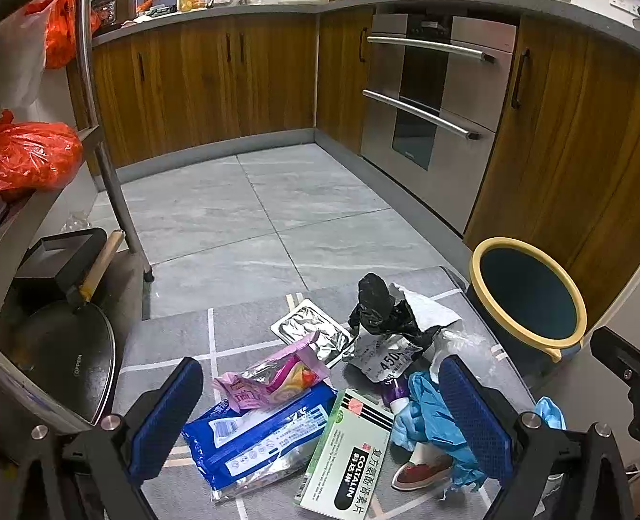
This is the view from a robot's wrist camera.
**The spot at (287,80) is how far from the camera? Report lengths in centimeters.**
The depth is 128.3 cm.

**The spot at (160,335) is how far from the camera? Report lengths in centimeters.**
The depth is 36.0 cm.

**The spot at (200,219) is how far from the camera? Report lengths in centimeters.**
The depth is 99.1 cm.

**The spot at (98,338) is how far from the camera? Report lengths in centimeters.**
The depth is 34.9 cm.

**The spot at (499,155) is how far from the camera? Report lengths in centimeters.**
The depth is 57.6 cm.

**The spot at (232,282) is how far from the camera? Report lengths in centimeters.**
The depth is 76.7 cm.

